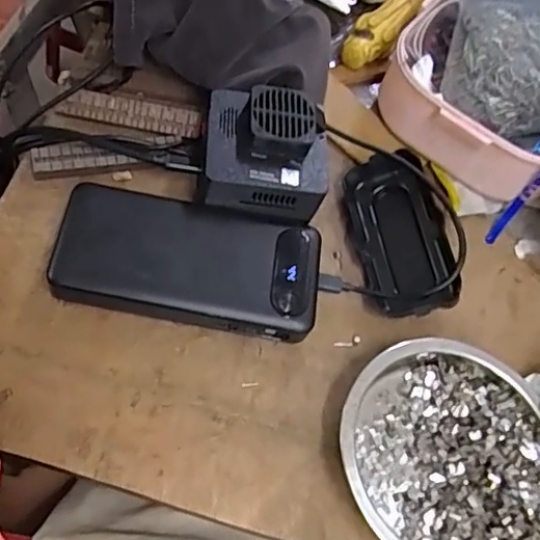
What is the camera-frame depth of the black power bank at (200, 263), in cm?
34.7
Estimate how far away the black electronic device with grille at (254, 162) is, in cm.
36.5
